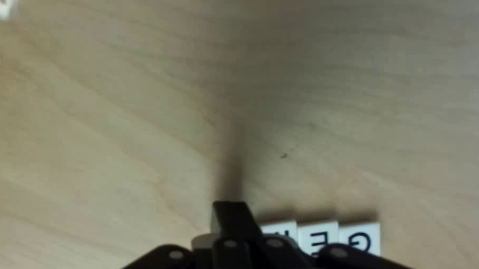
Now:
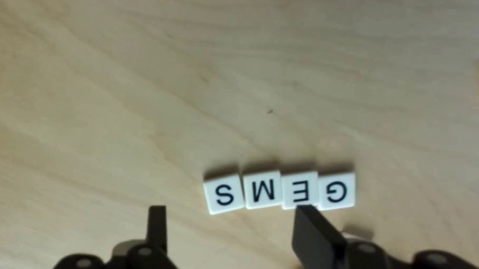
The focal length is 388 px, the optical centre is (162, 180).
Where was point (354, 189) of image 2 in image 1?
[379, 240]
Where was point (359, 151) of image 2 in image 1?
[384, 198]
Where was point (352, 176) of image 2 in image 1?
[377, 226]
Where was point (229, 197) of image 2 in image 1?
hidden
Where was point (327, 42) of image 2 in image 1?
[346, 81]
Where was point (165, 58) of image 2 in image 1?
[167, 99]
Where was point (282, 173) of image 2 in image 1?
[299, 223]
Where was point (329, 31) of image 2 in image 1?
[348, 69]
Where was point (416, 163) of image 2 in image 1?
[446, 210]
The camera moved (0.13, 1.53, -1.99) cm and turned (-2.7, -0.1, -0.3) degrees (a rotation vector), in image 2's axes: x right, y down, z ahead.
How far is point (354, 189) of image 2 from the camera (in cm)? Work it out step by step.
Match in image 1: (379, 240)
Lens distortion: small
With the camera's turn undone = (379, 240) rotated by (2.7, 0.1, 0.3) degrees = (378, 223)
Shift in y = 223 - 189 = 34 px
Pixels from centre = 223 - 180 = 43 px
Depth = (focal length × move down - pixels from centre × move ahead) / shift = (388 × 1.53 - 43 × (-1.99)) / 34 = (593.64 - (-85.57)) / 34 = 679.21 / 34 = 20.0 cm
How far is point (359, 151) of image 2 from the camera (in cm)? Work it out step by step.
Match in image 1: (384, 198)
Lens distortion: small
With the camera's turn undone = (384, 198) rotated by (2.7, 0.1, 0.3) degrees = (385, 181)
Shift in y = 181 - 151 = 30 px
Pixels from centre = 181 - 180 = 1 px
Depth = (focal length × move down - pixels from centre × move ahead) / shift = (388 × 1.53 - 1 × (-1.99)) / 30 = (593.64 - (-1.99)) / 30 = 595.63 / 30 = 19.9 cm
